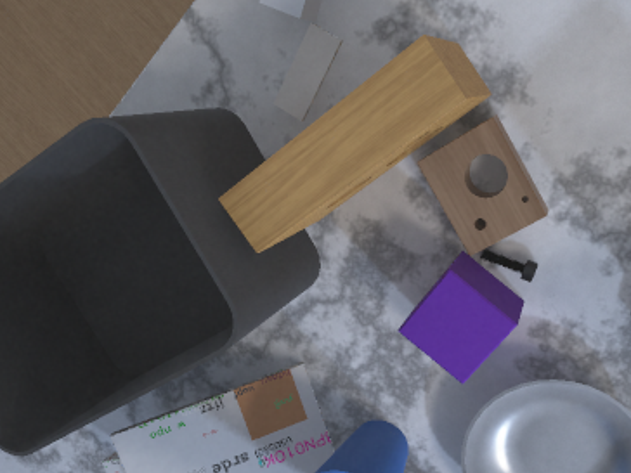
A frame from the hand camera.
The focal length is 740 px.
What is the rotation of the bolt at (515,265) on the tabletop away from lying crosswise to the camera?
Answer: 16°
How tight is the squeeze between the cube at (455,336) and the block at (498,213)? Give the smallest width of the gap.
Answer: 0.6 centimetres
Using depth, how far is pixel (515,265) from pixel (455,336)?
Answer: 7.5 centimetres
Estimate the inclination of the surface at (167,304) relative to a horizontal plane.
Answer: 0°
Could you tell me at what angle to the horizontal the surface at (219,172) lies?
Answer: 90°
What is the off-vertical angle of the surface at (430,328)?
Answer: 90°
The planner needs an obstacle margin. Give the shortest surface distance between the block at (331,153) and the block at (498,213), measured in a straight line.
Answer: 0.9 centimetres
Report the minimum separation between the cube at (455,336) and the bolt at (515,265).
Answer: 0.5 centimetres
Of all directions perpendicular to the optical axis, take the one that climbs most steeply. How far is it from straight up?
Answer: 67°
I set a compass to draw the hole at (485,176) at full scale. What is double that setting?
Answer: 3.1 centimetres
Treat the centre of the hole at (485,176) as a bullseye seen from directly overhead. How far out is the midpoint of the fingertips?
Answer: 5.0 centimetres
